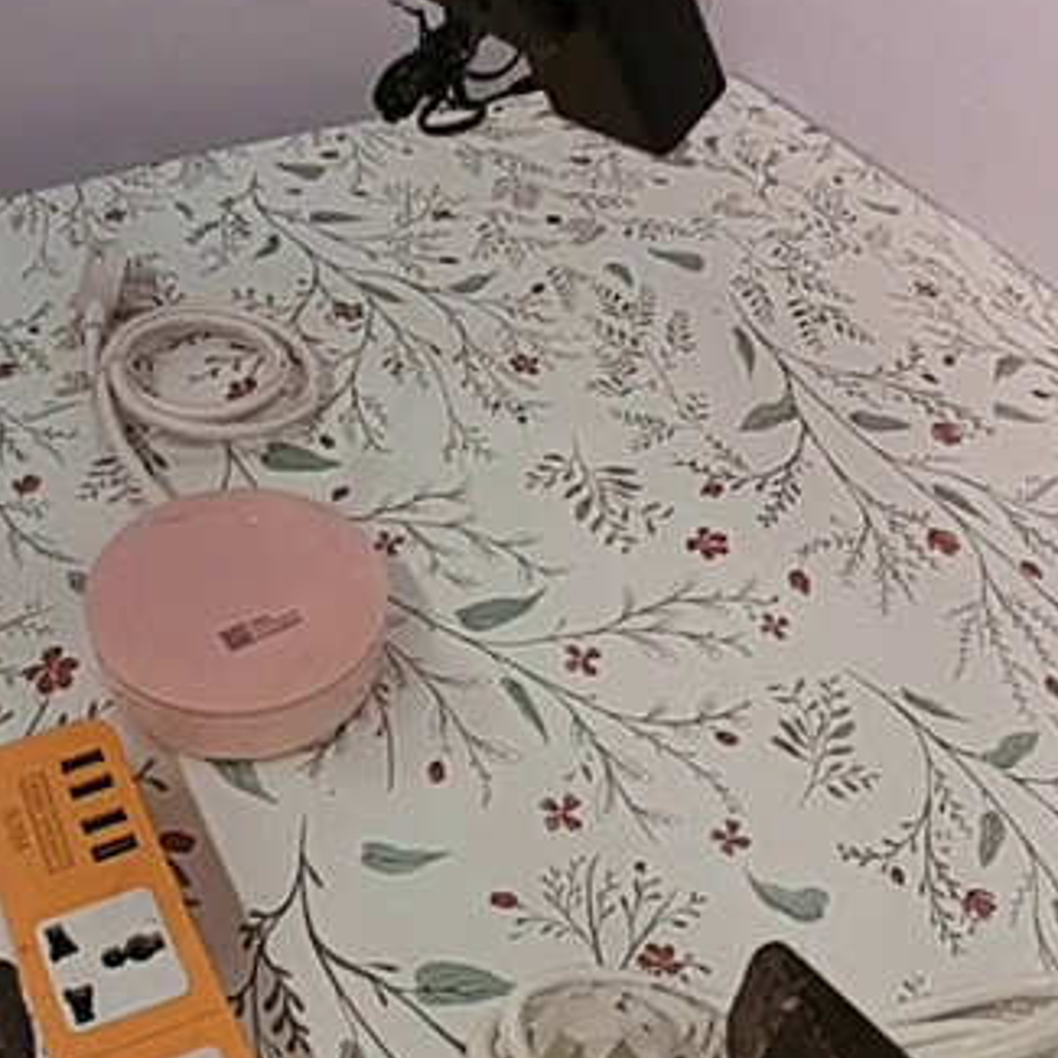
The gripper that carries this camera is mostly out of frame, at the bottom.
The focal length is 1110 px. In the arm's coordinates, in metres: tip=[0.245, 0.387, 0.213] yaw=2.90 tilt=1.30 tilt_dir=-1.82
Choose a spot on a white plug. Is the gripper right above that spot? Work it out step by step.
White plug: at (607, 1056)
Spot straight below the gripper: below the image
Gap right in the image ≈ 0.055 m
Gap up in the image ≈ 0.047 m
Image right, in the arm's axes = (cos(yaw), sin(yaw)) = (cos(2.90), sin(2.90)) = (-0.971, 0.239)
Image up, in the arm's axes = (-sin(yaw), cos(yaw)) = (-0.239, -0.971)
Move = gap right × image right + gap up × image up = 0.055 × (-0.971, 0.239) + 0.047 × (-0.239, -0.971) = (-0.065, -0.032) m
Goal = tip + move = (0.245, 0.387) + (-0.065, -0.032) = (0.180, 0.355) m
Distance to move = √((-0.065)² + (-0.032)²) = 0.072 m
Lined up (within 0.02 m)? 0.072 ≥ 0.02, so no
